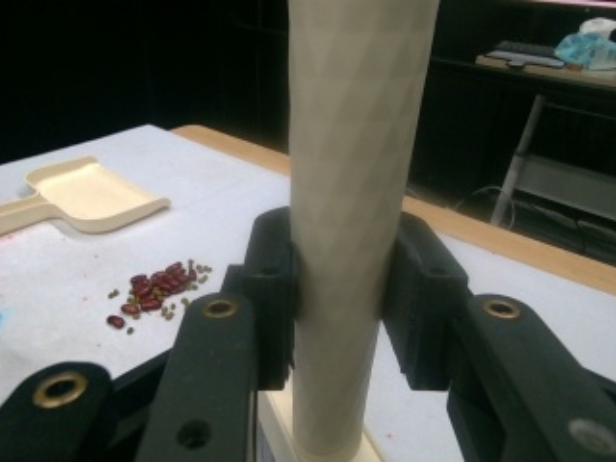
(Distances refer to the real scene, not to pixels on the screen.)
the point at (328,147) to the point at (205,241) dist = 38.5 cm
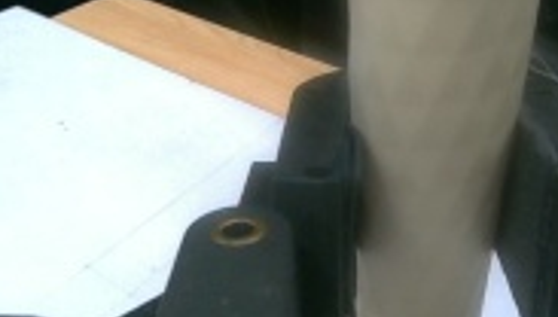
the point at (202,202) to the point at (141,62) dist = 16.3 cm
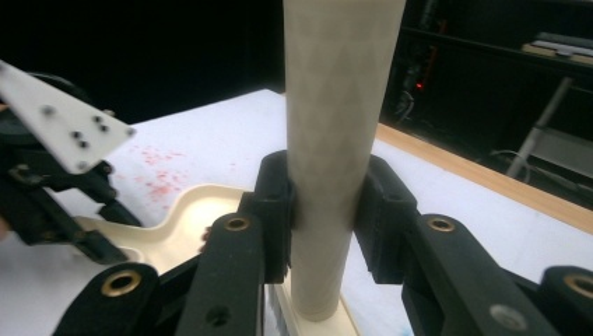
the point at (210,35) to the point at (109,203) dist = 118.1 cm
